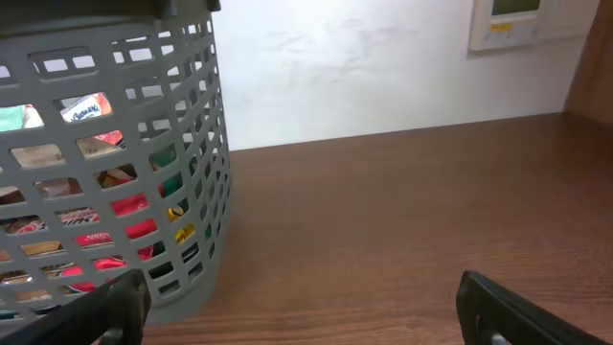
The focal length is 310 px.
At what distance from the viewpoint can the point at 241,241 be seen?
382 millimetres

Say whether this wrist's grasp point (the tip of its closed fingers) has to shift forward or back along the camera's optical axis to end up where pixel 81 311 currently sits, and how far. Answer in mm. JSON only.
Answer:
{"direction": "back", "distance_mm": 27}

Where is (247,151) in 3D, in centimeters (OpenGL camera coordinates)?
(-11.1, 3.9, -61.8)

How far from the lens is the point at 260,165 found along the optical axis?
56.1 centimetres

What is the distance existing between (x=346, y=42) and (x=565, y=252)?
42.9 cm

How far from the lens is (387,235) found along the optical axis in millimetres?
365

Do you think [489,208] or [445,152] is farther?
[445,152]

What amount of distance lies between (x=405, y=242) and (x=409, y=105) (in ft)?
1.121

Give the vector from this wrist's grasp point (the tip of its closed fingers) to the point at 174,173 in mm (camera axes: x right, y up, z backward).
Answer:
(-92, 33, -127)

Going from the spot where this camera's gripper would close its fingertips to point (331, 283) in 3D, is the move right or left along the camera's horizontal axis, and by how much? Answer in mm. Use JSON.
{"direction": "right", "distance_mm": 29}

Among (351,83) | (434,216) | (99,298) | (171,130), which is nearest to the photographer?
(99,298)

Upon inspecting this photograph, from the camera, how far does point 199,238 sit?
269 millimetres

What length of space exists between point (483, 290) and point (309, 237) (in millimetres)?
303

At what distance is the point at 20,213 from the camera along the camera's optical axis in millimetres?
193

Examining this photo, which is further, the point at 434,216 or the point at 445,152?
the point at 445,152

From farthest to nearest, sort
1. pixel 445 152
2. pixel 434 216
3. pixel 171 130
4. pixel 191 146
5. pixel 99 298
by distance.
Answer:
pixel 445 152 → pixel 434 216 → pixel 191 146 → pixel 171 130 → pixel 99 298

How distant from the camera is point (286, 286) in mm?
316

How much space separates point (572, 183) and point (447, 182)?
0.517ft

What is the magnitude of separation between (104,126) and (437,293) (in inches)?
11.72

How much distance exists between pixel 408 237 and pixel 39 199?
0.335 m

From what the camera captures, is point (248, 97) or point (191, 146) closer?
point (191, 146)

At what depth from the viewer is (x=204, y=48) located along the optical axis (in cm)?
29.3

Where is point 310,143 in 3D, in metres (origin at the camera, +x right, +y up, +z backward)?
(0.014, 0.057, -0.623)

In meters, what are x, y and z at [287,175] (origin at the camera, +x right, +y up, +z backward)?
(-0.026, -0.007, -0.517)

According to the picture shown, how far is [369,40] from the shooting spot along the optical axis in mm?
542

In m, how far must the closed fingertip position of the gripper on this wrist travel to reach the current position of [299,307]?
0.218

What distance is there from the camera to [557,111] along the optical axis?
62.3 cm
